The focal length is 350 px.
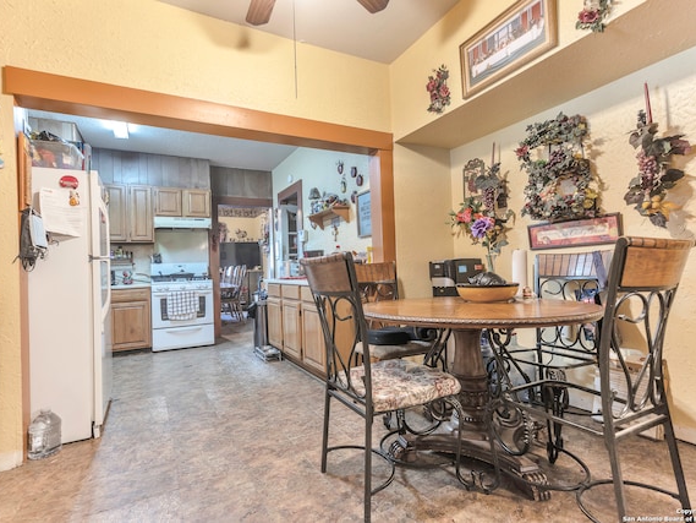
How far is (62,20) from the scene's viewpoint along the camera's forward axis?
1989mm

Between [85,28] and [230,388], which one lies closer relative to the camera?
[85,28]

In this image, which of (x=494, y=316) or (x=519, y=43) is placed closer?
(x=494, y=316)

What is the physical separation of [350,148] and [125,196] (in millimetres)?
3399

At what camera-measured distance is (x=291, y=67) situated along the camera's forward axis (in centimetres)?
269

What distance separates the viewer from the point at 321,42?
2.76 metres

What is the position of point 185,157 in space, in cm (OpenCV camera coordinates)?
(-235, -150, 503)

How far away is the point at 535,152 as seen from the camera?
8.59 feet

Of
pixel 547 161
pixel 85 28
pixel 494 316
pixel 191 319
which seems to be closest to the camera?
pixel 494 316

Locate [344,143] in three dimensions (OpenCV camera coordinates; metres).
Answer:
(-0.04, -0.95, 2.87)

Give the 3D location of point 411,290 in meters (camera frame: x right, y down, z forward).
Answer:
(0.55, 0.25, 3.10)

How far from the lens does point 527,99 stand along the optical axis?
240 cm

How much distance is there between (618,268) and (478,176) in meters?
2.10

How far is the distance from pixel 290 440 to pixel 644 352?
6.96 feet

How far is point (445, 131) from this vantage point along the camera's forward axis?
2914mm

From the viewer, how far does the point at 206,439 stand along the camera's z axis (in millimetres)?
2060

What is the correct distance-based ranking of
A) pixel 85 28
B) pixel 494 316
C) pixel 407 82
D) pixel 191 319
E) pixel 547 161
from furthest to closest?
pixel 191 319
pixel 407 82
pixel 547 161
pixel 85 28
pixel 494 316

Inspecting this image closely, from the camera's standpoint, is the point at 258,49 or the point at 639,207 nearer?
the point at 639,207

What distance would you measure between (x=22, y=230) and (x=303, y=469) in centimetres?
191

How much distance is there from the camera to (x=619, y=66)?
206cm

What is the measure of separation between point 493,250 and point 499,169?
0.65m

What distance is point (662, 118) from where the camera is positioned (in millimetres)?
2016

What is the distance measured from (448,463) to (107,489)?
1592mm
